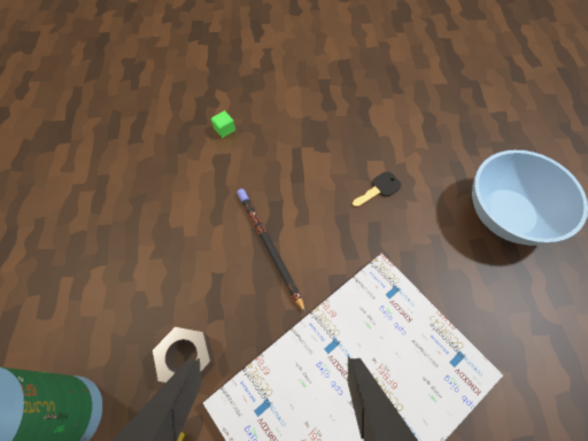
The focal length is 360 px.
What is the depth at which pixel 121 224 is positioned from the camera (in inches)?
13.44

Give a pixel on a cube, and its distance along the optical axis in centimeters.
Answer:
(223,124), 37.3 centimeters

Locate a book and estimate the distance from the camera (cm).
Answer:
(387, 342), 27.6 cm

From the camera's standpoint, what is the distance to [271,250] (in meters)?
0.319

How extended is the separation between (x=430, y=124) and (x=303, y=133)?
0.138 m

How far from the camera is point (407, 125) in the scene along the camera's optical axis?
0.390m

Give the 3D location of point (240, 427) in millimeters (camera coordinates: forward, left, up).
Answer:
(253, 38, -146)

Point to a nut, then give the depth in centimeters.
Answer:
[175, 343], 27.7 centimeters

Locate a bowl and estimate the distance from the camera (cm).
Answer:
(528, 198), 34.0 cm

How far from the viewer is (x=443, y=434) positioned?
248mm

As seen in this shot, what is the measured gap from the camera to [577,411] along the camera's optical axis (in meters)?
0.265

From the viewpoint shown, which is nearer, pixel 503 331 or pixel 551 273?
pixel 503 331

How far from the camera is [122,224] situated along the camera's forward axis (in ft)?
1.120

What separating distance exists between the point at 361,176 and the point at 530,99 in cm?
22.2

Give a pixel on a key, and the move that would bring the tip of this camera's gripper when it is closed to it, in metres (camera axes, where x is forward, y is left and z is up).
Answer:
(380,187), offset (0.205, -0.093, 0.093)

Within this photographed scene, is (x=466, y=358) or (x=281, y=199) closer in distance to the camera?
(x=466, y=358)

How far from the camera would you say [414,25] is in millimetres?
464

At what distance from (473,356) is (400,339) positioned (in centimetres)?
5.5

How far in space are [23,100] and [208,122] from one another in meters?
0.222

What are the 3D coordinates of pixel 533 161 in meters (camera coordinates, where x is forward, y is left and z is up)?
(0.328, -0.219, 0.054)

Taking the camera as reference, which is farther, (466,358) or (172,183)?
(172,183)

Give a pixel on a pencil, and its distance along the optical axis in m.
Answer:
(271, 249), 0.319 m

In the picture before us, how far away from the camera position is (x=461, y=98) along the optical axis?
40.6 cm
